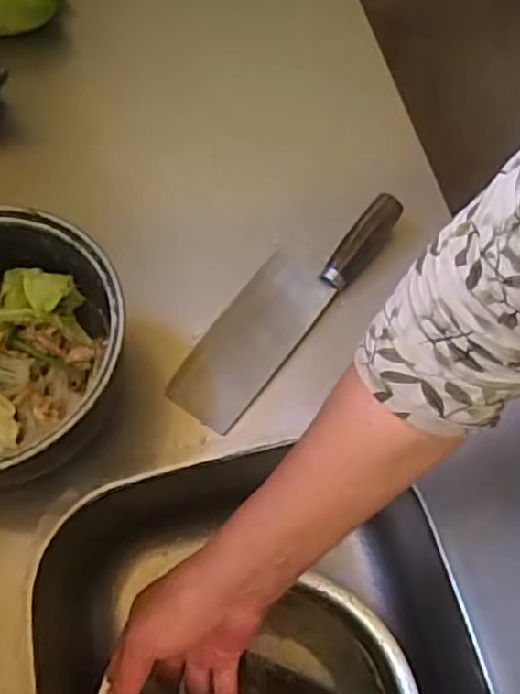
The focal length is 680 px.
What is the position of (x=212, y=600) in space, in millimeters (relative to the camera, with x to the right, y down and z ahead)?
(-28, 153, 429)

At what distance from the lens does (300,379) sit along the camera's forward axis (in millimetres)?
580

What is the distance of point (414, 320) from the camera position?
37.6cm

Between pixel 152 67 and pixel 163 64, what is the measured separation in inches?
0.55

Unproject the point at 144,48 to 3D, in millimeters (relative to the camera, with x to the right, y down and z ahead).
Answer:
(-143, -371, 824)

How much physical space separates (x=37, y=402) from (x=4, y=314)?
7.3 cm

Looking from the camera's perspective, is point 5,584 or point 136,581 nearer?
point 5,584

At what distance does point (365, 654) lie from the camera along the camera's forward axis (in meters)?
0.595

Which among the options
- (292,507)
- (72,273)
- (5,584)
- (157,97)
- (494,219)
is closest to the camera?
(494,219)

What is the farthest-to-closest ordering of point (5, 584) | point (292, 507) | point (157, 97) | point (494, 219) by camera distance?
point (157, 97), point (5, 584), point (292, 507), point (494, 219)

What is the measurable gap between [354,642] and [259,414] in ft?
0.713

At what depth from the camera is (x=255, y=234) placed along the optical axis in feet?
2.890

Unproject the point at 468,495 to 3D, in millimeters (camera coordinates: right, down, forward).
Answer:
(183, 128, 600)

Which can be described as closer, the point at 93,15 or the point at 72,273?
the point at 72,273

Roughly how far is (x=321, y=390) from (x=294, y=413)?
0.031 meters

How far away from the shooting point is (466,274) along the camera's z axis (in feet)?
1.139

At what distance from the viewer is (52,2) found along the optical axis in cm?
72.0

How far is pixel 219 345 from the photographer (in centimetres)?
58.7

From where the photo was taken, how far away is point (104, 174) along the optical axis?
2.688 feet

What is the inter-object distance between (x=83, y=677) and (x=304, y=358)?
1.228ft

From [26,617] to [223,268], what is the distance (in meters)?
0.497

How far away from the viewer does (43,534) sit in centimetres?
53.7

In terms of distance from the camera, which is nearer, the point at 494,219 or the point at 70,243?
the point at 494,219
